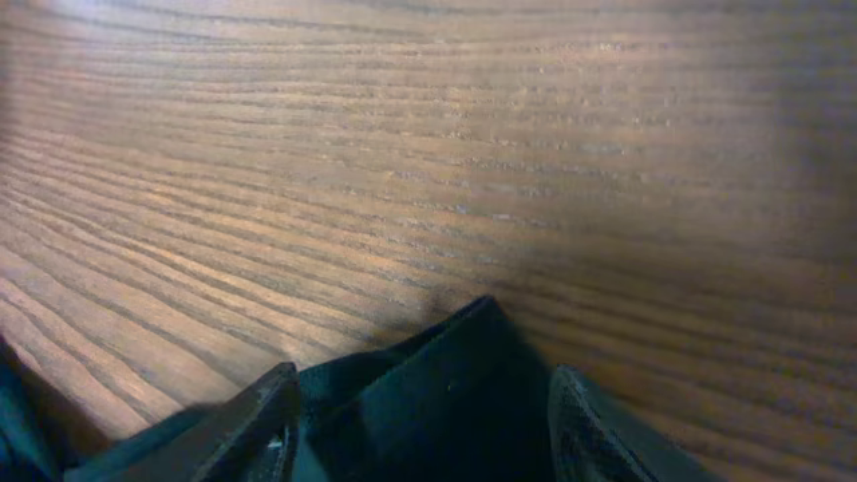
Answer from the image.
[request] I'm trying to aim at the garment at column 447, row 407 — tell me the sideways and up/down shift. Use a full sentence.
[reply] The horizontal and vertical correction to target the garment is 0.2 inches right and 0.6 inches down.
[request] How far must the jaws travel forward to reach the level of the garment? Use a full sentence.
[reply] Along where the gripper points, the separation between its tips and the garment is 0.5 inches.
